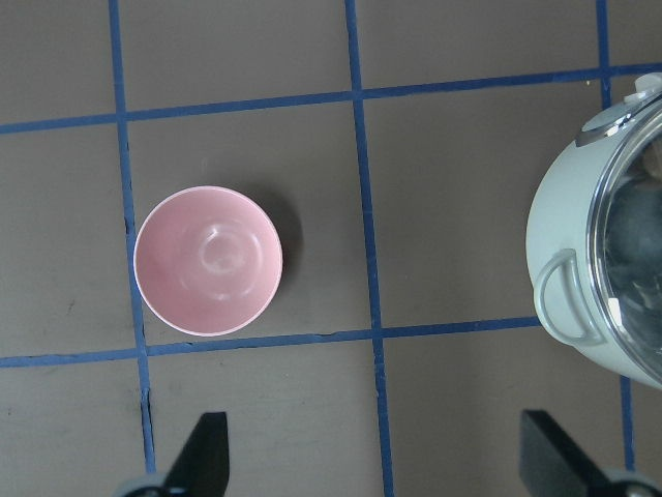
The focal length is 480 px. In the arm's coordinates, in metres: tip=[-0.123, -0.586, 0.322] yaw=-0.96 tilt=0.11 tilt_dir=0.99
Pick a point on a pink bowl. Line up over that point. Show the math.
Pink bowl: at (208, 256)
Where the gripper would land: (360, 307)
Gap right in the image: about -0.152 m
Gap up in the image: about 0.054 m
Image right, in the arm's axes = (cos(yaw), sin(yaw)) = (cos(-0.96), sin(-0.96)) = (0.574, -0.819)
Image up, in the arm's axes = (-sin(yaw), cos(yaw)) = (0.819, 0.574)
Move = gap right * image right + gap up * image up = -0.152 * (0.574, -0.819) + 0.054 * (0.819, 0.574) = (-0.043, 0.155) m
Goal = tip + move = (-0.123, -0.586) + (-0.043, 0.155) = (-0.166, -0.431) m
Distance to move = sqrt((-0.043)^2 + 0.155^2) = 0.161 m
Lined up before the move (within 0.02 m)? 0.161 >= 0.02, so no
